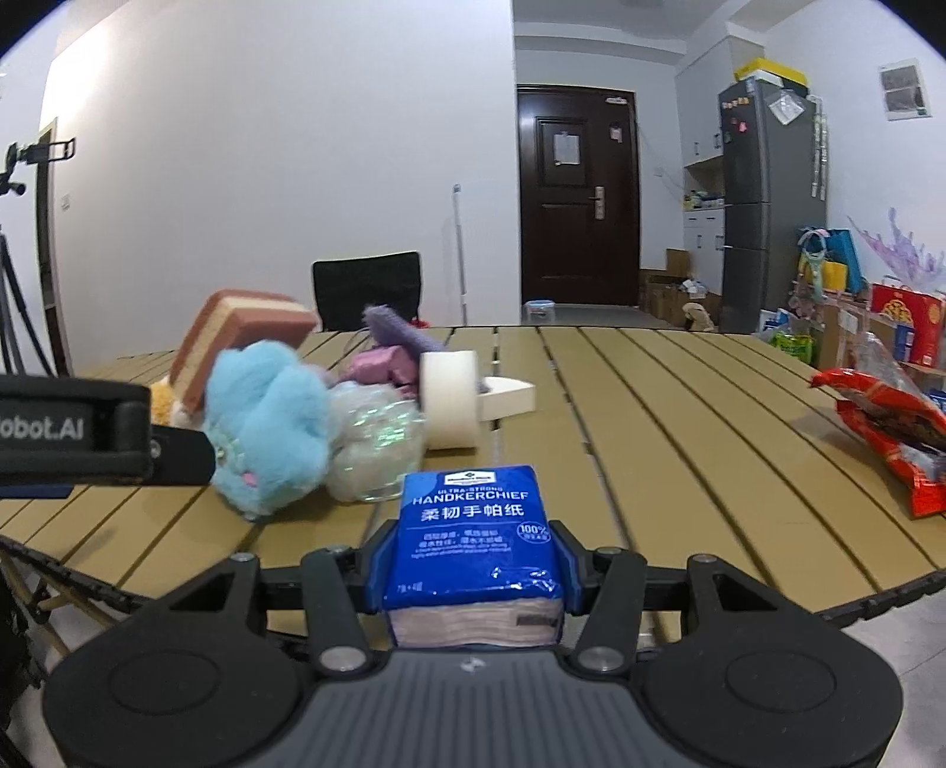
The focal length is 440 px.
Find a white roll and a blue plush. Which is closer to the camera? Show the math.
White roll: pixel (448, 374), depth: about 25.0 cm
Blue plush: pixel (264, 401), depth: about 18.9 cm
Compare the depths: 18.9 < 25.0
Closer: blue plush
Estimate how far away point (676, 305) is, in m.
3.185
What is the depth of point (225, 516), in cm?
21.2
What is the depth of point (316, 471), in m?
0.195
